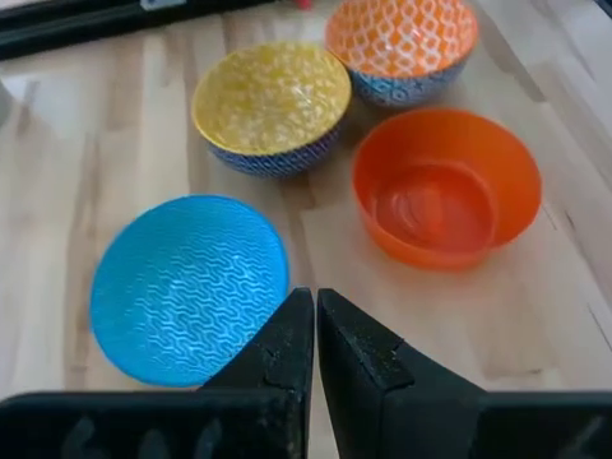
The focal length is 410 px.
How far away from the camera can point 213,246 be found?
27.2 cm

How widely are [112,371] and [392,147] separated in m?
0.254

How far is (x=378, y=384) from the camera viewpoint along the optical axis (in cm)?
6.1

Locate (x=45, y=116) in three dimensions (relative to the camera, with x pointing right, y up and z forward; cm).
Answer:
(-27.0, 11.7, 40.7)

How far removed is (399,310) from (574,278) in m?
0.116

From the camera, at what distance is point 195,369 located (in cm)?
22.3

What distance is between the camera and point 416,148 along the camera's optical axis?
0.322 meters

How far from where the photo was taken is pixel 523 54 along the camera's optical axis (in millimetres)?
398

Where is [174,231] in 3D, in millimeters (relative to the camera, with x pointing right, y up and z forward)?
(-88, -1, 268)

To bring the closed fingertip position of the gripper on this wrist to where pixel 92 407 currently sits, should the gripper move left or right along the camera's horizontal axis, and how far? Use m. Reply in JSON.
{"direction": "left", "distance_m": 0.020}

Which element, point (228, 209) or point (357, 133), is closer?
point (228, 209)

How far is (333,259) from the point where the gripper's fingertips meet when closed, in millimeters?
192

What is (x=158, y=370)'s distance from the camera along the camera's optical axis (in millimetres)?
217

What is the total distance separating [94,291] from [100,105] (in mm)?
253

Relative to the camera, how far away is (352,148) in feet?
1.155

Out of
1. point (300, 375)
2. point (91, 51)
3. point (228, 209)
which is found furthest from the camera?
point (91, 51)

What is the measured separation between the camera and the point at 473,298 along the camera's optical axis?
0.280 meters

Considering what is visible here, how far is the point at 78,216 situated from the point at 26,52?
0.882 feet

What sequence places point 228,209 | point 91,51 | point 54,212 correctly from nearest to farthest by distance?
point 228,209, point 54,212, point 91,51

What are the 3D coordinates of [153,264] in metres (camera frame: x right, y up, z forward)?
(-0.100, -0.023, 0.263)

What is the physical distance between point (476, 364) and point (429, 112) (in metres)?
0.174

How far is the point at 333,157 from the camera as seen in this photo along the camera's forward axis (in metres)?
0.348

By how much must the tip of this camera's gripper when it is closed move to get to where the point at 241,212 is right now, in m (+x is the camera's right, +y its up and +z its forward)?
(-0.044, 0.031, 0.152)

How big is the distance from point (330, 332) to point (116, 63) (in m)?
0.462

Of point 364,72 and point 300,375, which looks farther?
point 364,72

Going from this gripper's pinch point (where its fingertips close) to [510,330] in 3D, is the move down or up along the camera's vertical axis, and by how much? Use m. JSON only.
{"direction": "down", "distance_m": 0.044}

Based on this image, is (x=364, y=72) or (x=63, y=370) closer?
(x=63, y=370)
